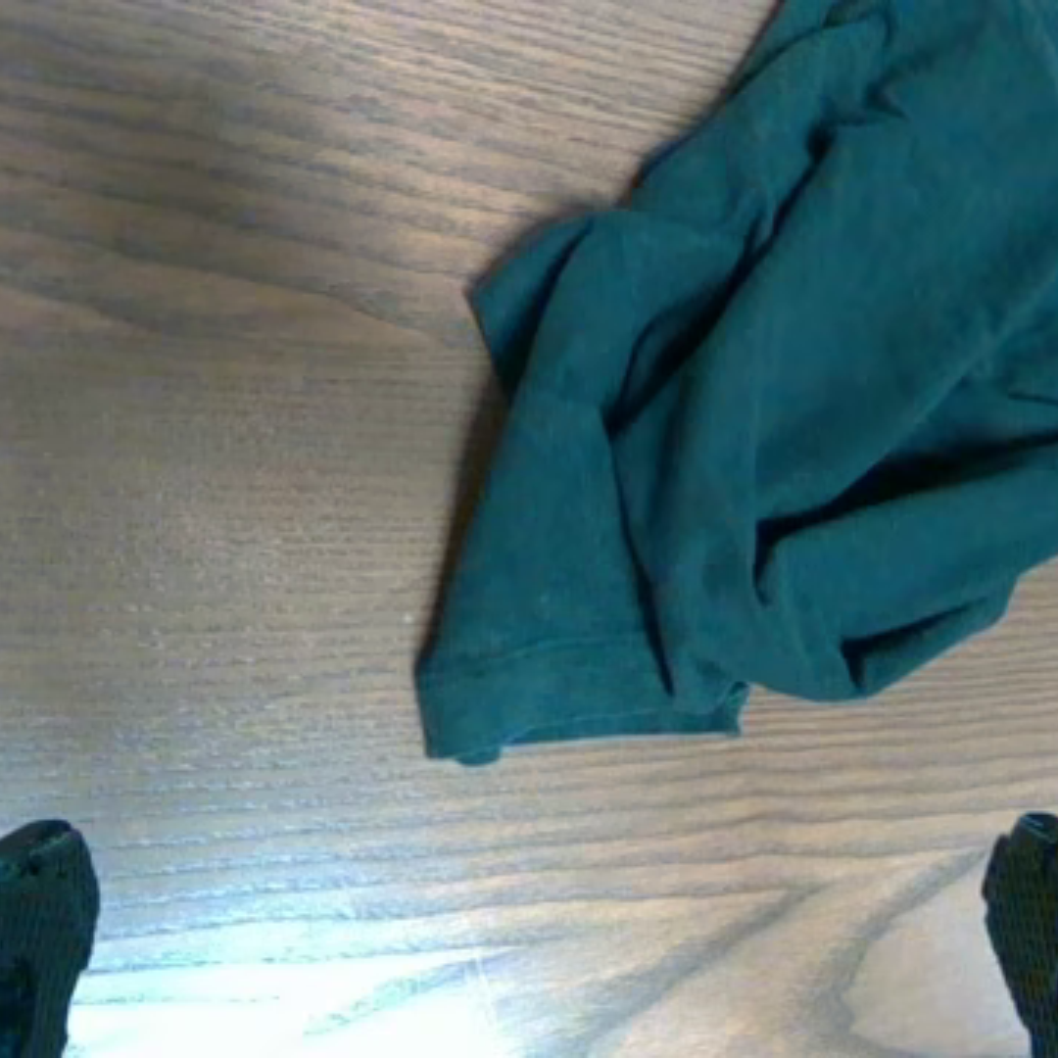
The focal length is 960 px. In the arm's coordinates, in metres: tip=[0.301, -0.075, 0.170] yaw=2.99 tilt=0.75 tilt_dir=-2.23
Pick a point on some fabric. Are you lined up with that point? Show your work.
Fabric: at (874, 362)
Where the gripper would land if lowered vertically: (263, 766)
Offset right in the image ≈ 0.209 m
Offset up in the image ≈ 0.143 m
Image right, in the arm's axes = (cos(yaw), sin(yaw)) = (cos(2.99), sin(2.99)) = (-0.989, 0.151)
Image up, in the arm's axes = (-sin(yaw), cos(yaw)) = (-0.151, -0.989)
Move = offset right × image right + offset up × image up = 0.209 × (-0.989, 0.151) + 0.143 × (-0.151, -0.989) = (-0.228, -0.110) m
New position = tip + move = (0.301, -0.075) + (-0.228, -0.110) = (0.073, -0.185) m
Distance to move = √((-0.228)² + (-0.110)²) = 0.253 m
Lined up (within 0.02 m)? 0.253 ≥ 0.02, so no
